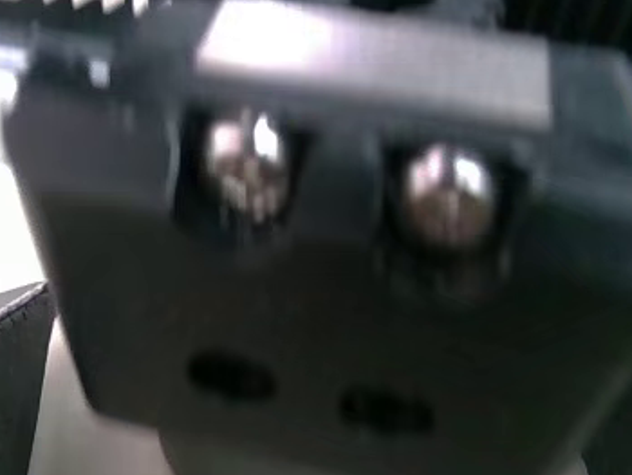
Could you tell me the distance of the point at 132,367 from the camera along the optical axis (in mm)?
49

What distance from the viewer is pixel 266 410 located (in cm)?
5.0

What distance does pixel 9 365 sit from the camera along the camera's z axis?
0.259 ft

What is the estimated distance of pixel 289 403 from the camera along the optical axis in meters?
0.05

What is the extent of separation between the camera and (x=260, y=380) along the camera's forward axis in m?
0.05

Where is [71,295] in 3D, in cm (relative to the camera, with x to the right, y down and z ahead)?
(-1.6, 0.4, 4.5)

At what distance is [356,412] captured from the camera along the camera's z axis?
5.0 cm

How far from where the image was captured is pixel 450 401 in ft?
0.16

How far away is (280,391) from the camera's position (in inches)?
1.92

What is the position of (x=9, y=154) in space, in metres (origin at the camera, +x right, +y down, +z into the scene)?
(-0.018, -0.005, 0.040)

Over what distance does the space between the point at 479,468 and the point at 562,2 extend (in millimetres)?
37

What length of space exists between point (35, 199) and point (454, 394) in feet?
0.10

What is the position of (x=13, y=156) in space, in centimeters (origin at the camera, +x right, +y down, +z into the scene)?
(-1.8, -0.5, 4.0)

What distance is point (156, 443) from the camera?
92 mm
